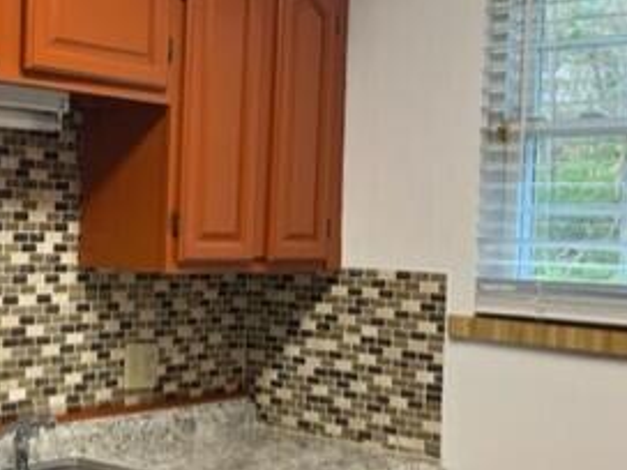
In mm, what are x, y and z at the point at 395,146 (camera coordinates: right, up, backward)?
(203, 226, -2773)

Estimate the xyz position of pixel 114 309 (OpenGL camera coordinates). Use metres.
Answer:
(-0.51, -0.19, -2.65)

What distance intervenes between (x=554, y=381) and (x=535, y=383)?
0.04 m

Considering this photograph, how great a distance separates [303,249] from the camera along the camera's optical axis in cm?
271

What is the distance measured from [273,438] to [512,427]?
639mm

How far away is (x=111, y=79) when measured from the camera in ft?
7.22

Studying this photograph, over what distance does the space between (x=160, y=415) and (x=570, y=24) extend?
1.38 meters

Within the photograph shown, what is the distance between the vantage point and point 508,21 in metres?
2.62

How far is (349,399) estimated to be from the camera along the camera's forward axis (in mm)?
2833

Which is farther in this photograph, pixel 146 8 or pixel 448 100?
pixel 448 100

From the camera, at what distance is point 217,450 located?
8.72ft

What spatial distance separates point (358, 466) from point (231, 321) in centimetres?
64

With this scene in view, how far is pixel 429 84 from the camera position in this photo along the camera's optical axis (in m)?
2.72

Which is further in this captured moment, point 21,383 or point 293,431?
point 293,431

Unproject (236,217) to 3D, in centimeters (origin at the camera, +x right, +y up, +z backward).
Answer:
(-18, 4, -252)

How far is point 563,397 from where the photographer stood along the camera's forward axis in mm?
2495

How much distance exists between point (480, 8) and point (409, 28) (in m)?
0.20

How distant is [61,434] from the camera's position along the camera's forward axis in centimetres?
247

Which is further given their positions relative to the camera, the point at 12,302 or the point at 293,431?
the point at 293,431

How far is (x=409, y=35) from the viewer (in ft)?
9.03

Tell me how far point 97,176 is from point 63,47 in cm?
48
